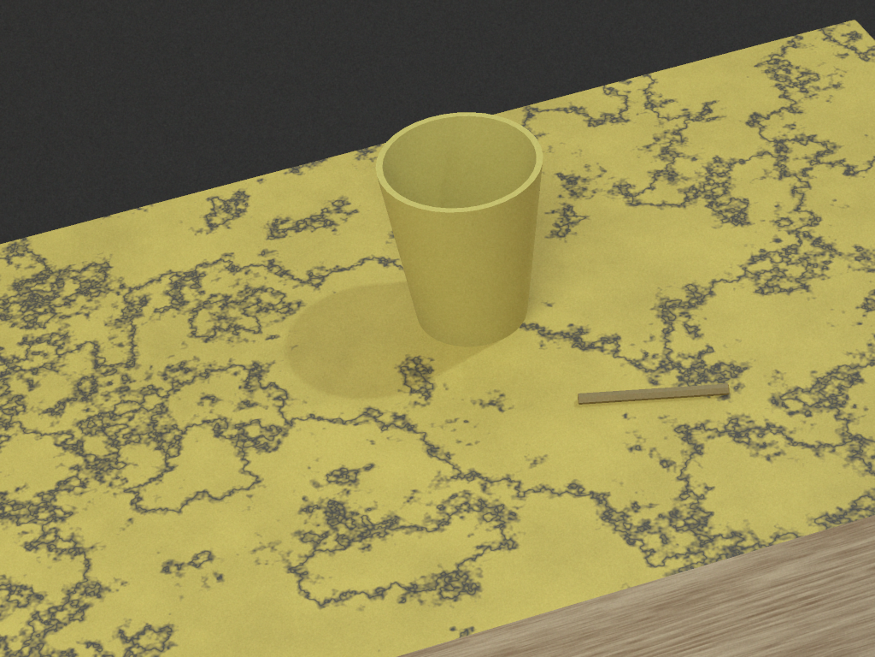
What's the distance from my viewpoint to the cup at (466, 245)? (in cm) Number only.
94.4
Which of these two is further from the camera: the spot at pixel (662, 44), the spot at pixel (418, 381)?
spot at pixel (662, 44)
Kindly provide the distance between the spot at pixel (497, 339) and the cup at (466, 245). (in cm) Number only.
6.7
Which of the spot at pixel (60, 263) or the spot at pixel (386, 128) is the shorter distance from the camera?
spot at pixel (60, 263)
